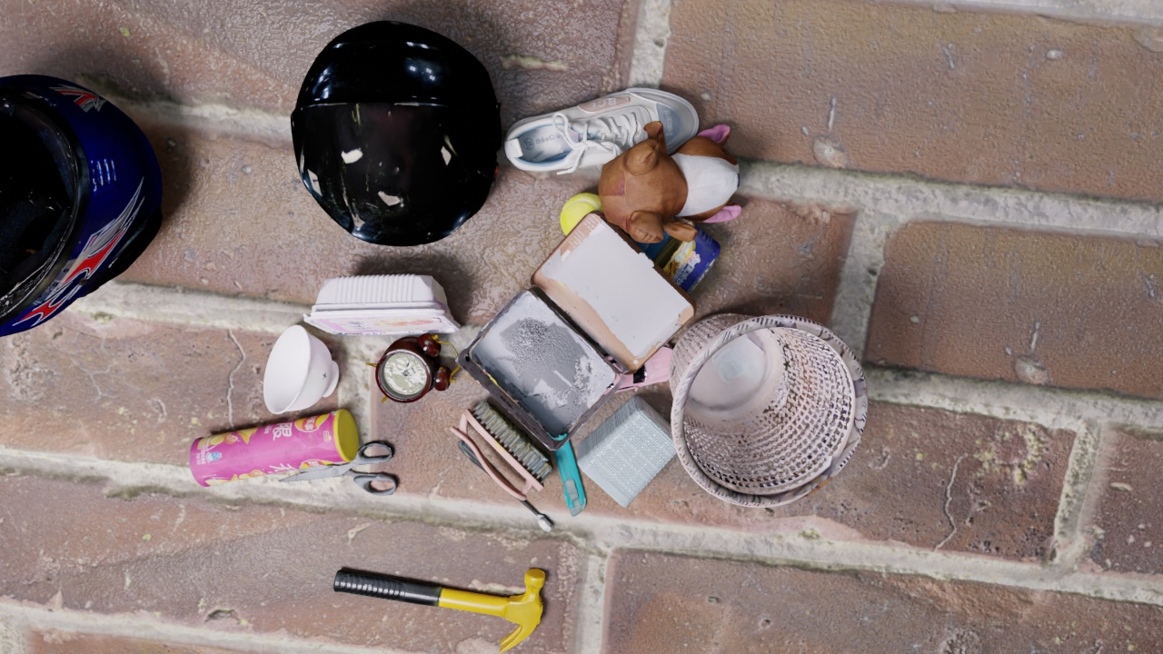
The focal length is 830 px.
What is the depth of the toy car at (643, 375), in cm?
110.3
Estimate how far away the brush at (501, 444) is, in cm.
112.2
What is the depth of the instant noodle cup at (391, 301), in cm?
105.6
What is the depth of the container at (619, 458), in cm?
110.3
